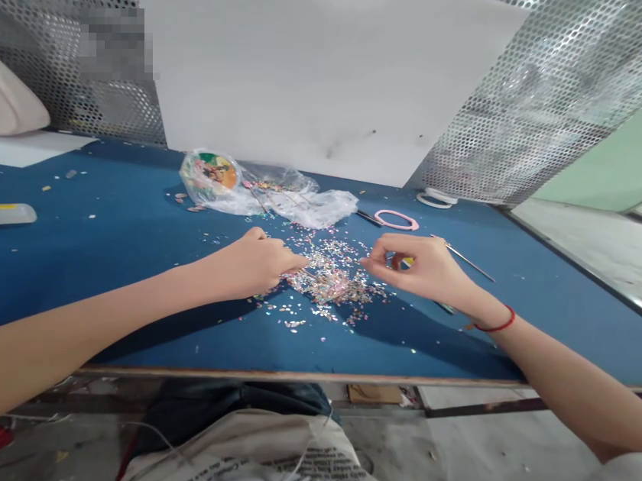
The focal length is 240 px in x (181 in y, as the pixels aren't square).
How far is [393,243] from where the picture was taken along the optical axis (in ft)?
0.865

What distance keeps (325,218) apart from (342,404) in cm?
99.7

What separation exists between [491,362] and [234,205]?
442 millimetres

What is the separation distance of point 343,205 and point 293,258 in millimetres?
216

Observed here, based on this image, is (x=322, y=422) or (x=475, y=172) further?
(x=475, y=172)

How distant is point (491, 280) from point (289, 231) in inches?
13.72

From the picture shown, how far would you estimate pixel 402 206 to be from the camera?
0.604m

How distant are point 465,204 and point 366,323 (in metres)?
0.609

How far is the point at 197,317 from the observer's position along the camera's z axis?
0.732ft

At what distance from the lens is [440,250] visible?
0.255 m

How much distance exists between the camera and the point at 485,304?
0.250 meters

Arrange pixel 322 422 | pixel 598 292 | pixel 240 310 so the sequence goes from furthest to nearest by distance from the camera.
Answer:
1. pixel 598 292
2. pixel 322 422
3. pixel 240 310

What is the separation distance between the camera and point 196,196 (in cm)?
38.2

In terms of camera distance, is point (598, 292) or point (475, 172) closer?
point (598, 292)

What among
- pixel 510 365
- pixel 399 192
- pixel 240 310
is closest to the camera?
pixel 240 310

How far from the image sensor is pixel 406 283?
0.823 feet

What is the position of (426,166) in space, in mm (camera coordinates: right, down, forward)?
(270, -255, 687)

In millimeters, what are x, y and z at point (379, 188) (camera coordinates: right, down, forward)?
(148, -177, 668)

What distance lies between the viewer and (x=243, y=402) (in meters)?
0.366

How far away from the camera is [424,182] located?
0.735 metres

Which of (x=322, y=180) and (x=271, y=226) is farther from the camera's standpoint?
(x=322, y=180)

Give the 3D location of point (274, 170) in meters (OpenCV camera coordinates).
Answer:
(-0.111, -0.213, 0.569)

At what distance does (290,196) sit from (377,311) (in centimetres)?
32.6
